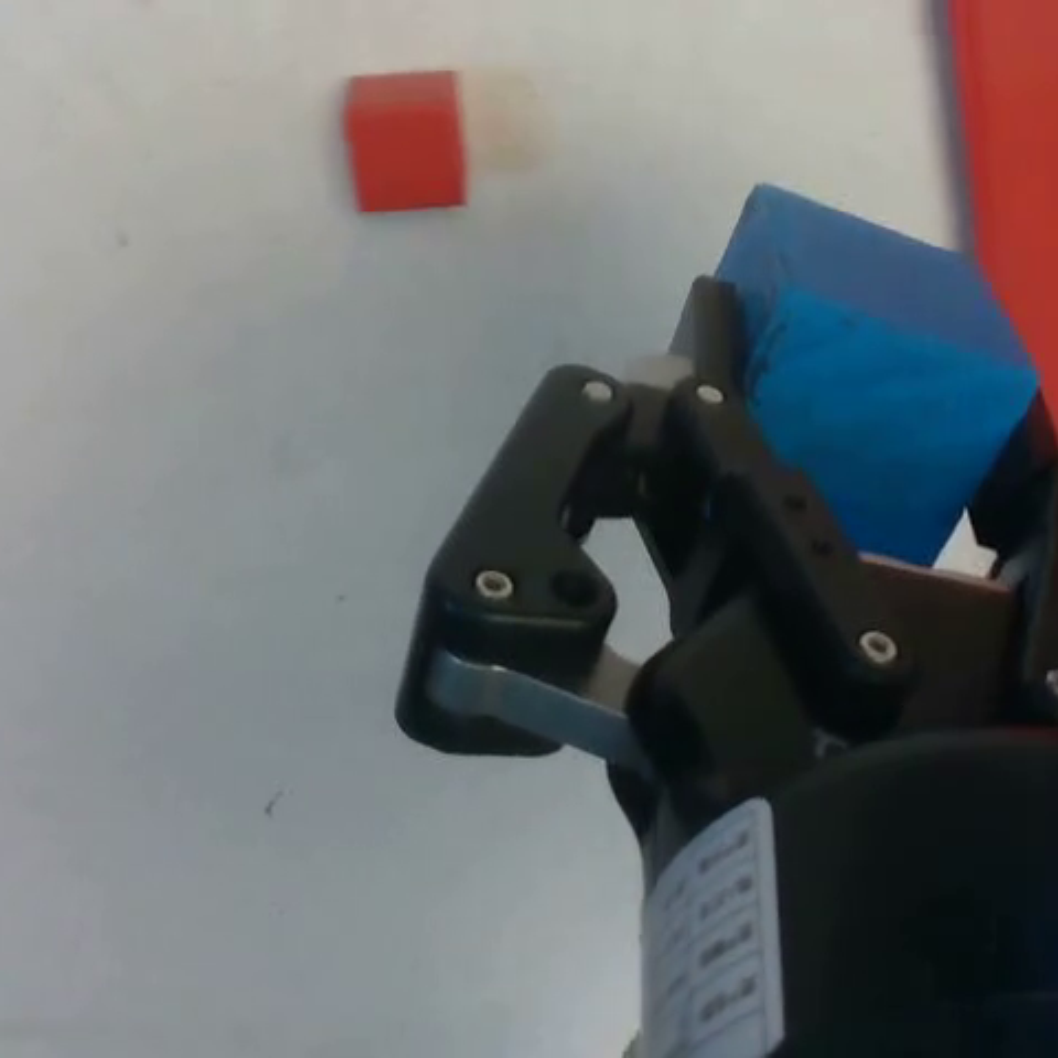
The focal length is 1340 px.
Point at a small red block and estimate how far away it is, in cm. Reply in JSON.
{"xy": [400, 115], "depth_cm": 35.4}
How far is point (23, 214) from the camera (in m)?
0.389
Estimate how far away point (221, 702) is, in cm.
51.5
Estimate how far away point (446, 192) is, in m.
0.369
